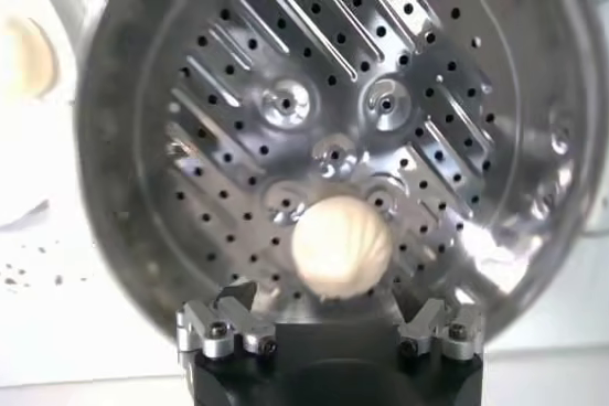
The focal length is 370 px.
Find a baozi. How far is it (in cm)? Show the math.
Pixel: (340, 248)
Edges: (325, 198), (357, 295)
Apparent size = √((357 - 325)² + (295 - 198)²) = 102 px
Actual size ≈ 7.4 cm
Depth = focal length × actual size / apparent size = 370 × 7.4 / 102 = 26.8 cm
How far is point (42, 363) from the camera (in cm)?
47.8
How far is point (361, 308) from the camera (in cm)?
30.9
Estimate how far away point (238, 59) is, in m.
0.243
